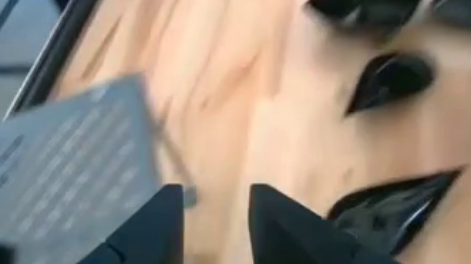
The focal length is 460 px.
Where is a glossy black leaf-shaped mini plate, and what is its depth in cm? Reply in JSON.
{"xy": [396, 75], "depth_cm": 36.1}
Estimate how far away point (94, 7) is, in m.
0.577
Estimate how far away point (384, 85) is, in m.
0.356
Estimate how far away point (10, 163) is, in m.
0.256
